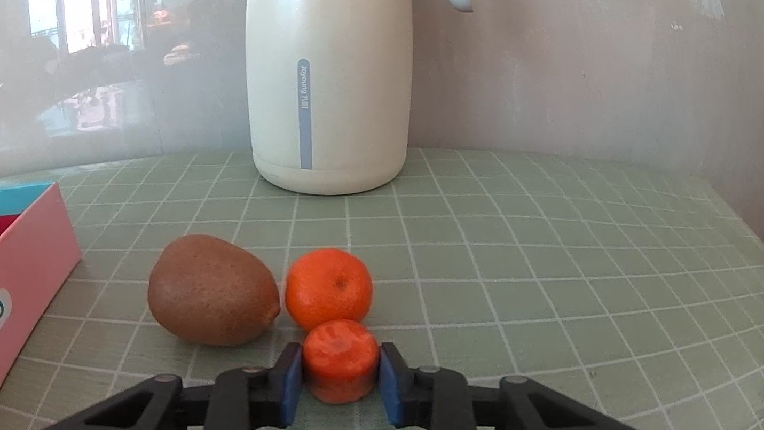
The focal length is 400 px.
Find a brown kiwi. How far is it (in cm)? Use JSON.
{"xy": [212, 292], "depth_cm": 15.5}
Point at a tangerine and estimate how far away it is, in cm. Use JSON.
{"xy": [328, 285], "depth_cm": 16.4}
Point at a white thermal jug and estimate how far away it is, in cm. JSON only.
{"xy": [328, 1], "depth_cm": 21.6}
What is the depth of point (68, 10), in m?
0.302
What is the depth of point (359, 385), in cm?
12.9
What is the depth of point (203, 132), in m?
0.397
